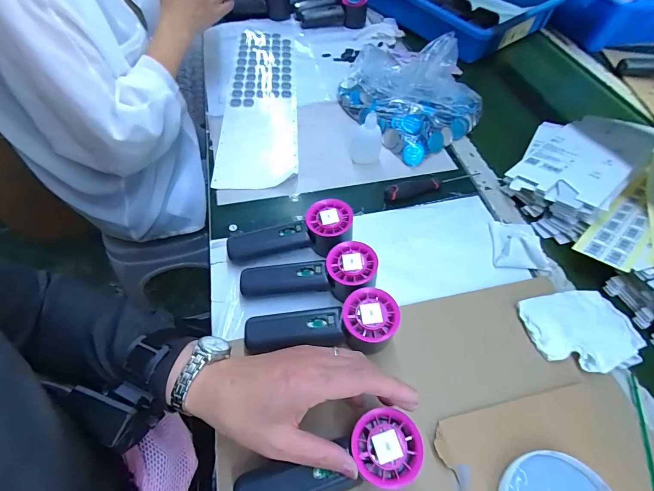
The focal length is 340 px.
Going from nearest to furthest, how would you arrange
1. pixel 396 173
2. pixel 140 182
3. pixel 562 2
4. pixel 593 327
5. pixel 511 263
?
pixel 593 327, pixel 511 263, pixel 396 173, pixel 140 182, pixel 562 2

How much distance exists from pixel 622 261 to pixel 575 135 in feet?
0.825

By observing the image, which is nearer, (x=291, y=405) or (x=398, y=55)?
(x=291, y=405)

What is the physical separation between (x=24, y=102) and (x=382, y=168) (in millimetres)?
515

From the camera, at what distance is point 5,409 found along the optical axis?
0.583 ft

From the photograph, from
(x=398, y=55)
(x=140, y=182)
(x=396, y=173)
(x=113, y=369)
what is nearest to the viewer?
(x=113, y=369)

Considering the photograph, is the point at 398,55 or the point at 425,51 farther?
the point at 398,55

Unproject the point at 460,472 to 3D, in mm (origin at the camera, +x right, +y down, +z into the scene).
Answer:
(122, 207, 311)

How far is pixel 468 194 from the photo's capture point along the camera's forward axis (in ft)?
1.713

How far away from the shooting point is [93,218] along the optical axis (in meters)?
0.633

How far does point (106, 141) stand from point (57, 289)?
0.855 ft

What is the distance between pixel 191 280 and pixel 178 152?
1.056ft

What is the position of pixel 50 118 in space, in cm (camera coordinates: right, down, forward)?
(-39.0, -17.9, 48.1)

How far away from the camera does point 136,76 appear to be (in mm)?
505

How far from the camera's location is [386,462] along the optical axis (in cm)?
27.0

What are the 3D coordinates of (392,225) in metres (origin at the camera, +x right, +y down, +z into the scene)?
(0.093, -0.027, 0.480)

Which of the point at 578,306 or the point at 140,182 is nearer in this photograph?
the point at 578,306

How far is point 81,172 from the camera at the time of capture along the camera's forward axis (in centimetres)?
55.1

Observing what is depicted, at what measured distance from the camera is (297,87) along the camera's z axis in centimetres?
66.2

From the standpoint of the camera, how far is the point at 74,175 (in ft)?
1.827

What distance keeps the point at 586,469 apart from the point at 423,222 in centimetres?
30.9

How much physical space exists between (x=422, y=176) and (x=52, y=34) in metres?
0.510

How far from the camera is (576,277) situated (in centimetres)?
46.5
